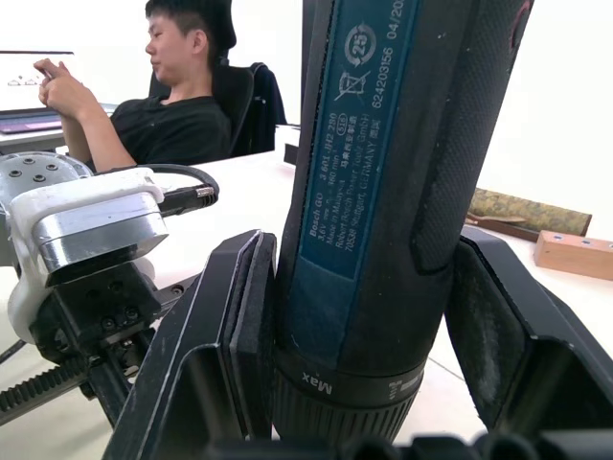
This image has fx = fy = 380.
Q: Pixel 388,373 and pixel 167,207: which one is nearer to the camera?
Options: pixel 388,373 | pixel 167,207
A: pixel 388,373
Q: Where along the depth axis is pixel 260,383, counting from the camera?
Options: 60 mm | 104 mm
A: 60 mm
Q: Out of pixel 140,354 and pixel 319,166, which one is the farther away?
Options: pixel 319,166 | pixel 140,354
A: pixel 140,354
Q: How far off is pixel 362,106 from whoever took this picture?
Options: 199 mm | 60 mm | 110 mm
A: 60 mm
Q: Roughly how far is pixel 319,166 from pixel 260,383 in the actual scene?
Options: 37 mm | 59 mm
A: 37 mm
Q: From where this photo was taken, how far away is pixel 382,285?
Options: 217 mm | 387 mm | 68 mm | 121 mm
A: 68 mm
